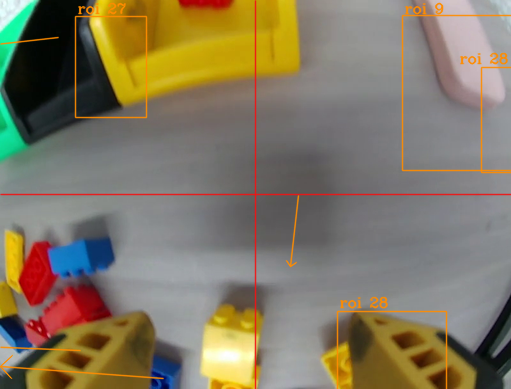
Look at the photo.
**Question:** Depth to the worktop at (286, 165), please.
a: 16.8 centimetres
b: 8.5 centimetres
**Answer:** a

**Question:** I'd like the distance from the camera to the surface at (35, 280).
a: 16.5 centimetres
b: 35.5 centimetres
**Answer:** a

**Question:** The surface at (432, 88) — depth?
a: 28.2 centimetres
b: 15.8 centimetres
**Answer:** b

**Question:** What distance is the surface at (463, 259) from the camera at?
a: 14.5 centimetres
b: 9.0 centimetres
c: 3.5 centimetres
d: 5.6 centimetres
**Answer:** a

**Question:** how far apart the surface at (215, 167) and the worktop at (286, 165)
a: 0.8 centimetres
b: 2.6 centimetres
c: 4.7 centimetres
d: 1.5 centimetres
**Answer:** c

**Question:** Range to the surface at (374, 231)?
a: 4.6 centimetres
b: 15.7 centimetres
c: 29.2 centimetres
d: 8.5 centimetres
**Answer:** b

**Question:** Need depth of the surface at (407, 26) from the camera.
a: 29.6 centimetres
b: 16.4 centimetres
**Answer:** b

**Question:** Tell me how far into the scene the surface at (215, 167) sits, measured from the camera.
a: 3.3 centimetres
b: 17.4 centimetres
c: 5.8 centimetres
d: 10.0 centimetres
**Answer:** b

